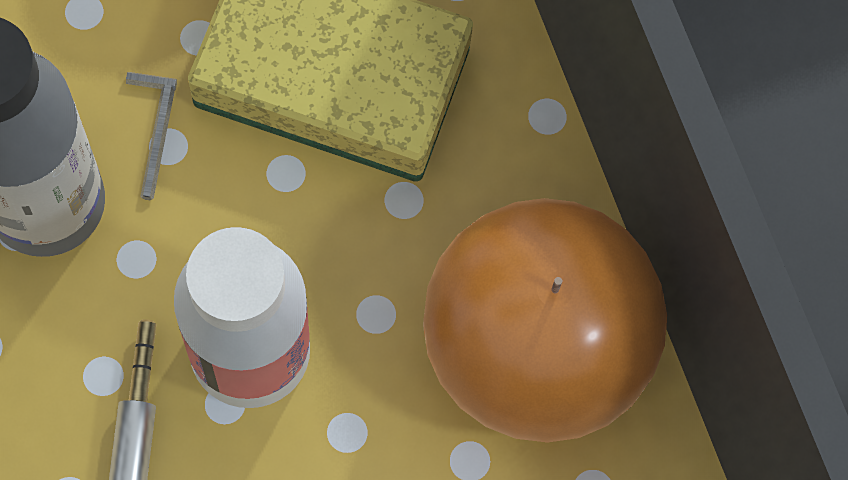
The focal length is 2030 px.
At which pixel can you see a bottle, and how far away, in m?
[243, 318], 0.618 m

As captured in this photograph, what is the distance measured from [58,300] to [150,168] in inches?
2.26

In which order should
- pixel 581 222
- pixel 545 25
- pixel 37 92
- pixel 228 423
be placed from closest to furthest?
pixel 37 92
pixel 581 222
pixel 228 423
pixel 545 25

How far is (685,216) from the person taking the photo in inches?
25.44

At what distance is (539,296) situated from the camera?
2.113 feet

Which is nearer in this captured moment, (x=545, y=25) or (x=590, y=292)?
(x=590, y=292)

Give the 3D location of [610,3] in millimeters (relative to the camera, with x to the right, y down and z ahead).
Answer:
(60, -76, 652)

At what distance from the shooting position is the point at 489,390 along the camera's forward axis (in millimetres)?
653

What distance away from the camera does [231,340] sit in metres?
0.635

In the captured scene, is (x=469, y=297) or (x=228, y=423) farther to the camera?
(x=228, y=423)

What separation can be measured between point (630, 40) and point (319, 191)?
0.143 m

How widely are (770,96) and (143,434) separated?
0.848ft

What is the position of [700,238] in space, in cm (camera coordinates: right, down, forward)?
(8.7, 0.0, 63.7)

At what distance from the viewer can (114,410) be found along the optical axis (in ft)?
2.312

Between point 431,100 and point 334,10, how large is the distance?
0.049 m

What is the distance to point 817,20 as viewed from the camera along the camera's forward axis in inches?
29.70

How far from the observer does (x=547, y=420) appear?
65.5 centimetres

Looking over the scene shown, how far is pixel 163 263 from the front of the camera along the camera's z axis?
721 millimetres

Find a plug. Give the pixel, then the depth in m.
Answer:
(136, 414), 0.691 m
